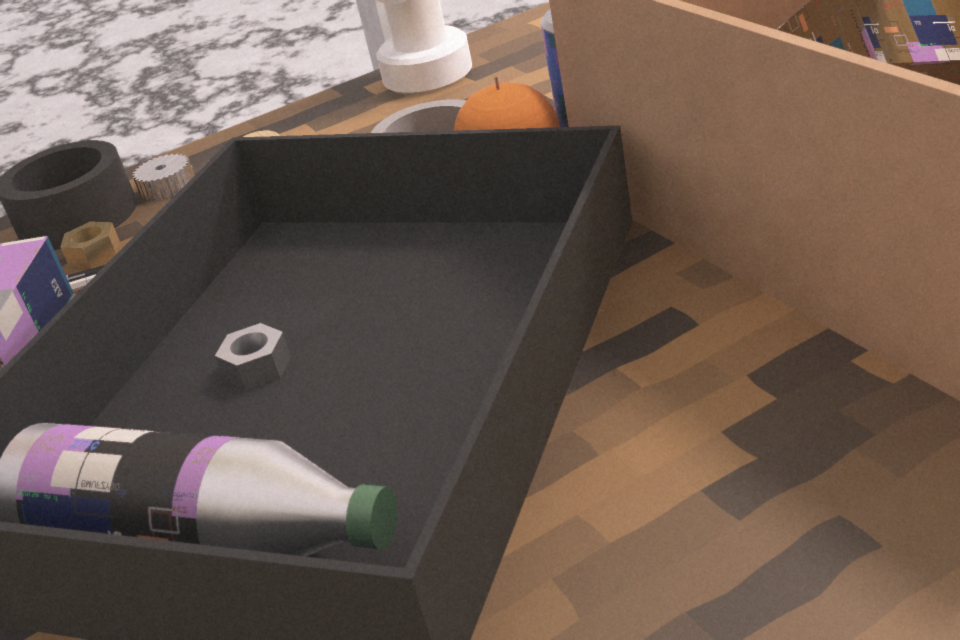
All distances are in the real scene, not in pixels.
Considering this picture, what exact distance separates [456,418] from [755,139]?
0.761 ft

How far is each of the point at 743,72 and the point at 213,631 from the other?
15.81 inches

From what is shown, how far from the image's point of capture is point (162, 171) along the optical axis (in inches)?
38.69

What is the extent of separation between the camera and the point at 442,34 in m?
1.063

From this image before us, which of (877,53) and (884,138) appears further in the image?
(877,53)

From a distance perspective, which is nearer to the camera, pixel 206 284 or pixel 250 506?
pixel 250 506

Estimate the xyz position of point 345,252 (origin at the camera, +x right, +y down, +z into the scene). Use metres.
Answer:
(-0.098, -0.049, 0.842)

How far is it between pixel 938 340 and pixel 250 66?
10.015 feet

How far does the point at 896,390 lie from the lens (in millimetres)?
614

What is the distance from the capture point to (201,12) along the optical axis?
12.904 feet

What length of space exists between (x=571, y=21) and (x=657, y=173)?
0.384ft

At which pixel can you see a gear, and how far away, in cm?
(163, 177), 97.2 cm

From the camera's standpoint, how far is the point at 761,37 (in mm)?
609

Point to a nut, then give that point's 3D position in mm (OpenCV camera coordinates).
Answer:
(90, 245), at (-302, -58, 891)

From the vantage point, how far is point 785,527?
55.0cm

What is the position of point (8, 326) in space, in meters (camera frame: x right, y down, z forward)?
(-0.293, 0.004, 0.716)

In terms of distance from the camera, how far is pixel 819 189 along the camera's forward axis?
62.2 centimetres

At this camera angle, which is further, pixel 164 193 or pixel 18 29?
pixel 18 29

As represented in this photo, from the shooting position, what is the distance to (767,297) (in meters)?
0.704
